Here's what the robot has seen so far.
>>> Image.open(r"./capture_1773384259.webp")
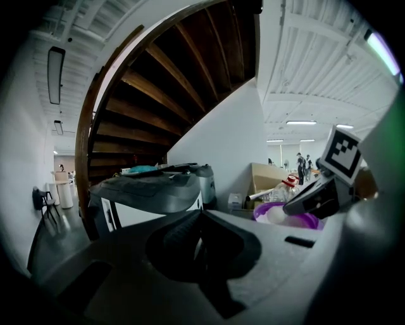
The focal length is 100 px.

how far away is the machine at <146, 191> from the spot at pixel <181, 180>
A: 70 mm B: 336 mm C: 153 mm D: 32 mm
C
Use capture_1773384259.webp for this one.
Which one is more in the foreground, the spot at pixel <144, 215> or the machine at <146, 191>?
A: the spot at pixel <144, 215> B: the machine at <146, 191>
A
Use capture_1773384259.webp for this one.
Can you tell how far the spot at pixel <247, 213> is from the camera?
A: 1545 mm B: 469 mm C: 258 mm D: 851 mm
B
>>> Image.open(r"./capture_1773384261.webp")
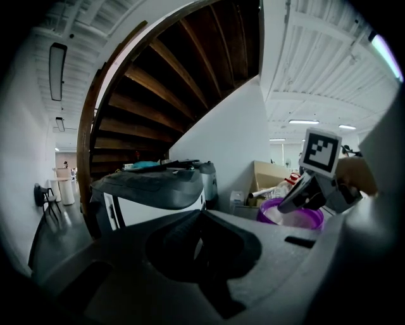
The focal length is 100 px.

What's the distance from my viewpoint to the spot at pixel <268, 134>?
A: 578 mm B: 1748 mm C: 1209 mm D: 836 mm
C
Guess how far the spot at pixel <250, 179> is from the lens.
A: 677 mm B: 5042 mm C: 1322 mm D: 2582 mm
C
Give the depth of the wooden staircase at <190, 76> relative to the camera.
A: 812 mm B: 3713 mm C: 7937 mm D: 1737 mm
A
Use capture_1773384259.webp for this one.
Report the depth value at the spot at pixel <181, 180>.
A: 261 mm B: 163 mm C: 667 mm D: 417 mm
D
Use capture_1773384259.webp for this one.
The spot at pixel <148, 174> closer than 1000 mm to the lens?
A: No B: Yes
B
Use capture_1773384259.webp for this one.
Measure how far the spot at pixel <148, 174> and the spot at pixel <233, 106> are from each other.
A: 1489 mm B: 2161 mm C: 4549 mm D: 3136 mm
A
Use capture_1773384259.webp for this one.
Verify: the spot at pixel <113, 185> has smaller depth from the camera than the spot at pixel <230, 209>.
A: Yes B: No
A
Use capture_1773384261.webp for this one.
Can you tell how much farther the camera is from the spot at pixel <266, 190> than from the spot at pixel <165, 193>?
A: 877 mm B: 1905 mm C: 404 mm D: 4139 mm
C
